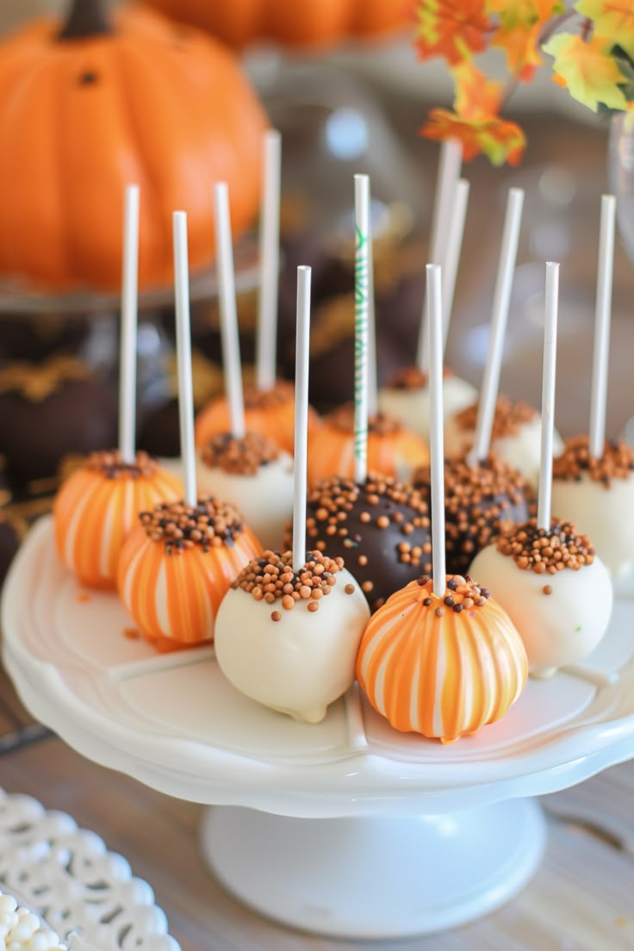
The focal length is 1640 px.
how far away is the lollipop stick located at x=438, y=432 from the camera in this shot
A: 40.8 centimeters B: 81.0 centimeters C: 161.0 centimeters
A
Let me know the length of the pedestal cake stand base located at x=376, y=867.
A: 36.7 centimeters B: 18.4 centimeters C: 4.6 centimeters D: 9.3 centimeters
D
Find the true width of the cake pop located at x=440, y=623.
A: 1.7 centimeters B: 3.5 centimeters
B
Compared to 2.6 centimeters, is the dark chocolate cake pop located at x=372, y=531 wider?
A: No B: Yes
B
What is the length of the cake pop located at x=440, y=623 at its widest or tallest, whichever is longer?
A: 11.8 centimeters B: 6.0 centimeters C: 3.1 centimeters
A
